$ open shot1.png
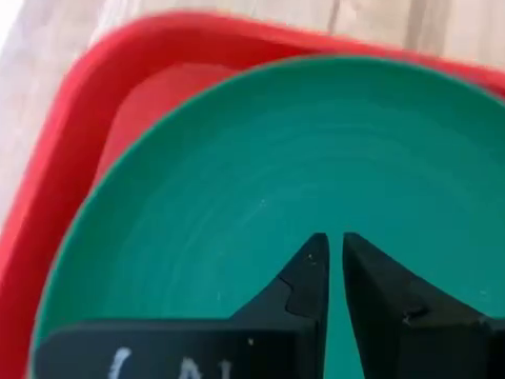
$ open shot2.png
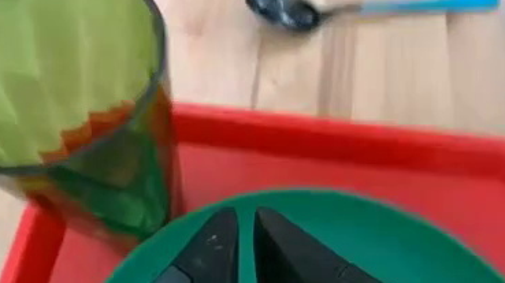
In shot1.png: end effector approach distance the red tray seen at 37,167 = 58 millimeters
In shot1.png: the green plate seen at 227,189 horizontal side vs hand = Left
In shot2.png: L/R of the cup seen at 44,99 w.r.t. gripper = Left
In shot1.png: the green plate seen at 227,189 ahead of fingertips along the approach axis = 55 millimeters
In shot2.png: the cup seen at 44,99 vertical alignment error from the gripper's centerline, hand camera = 10 millimeters up
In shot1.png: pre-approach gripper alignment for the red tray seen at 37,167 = 137 millimeters left, 12 millimeters up
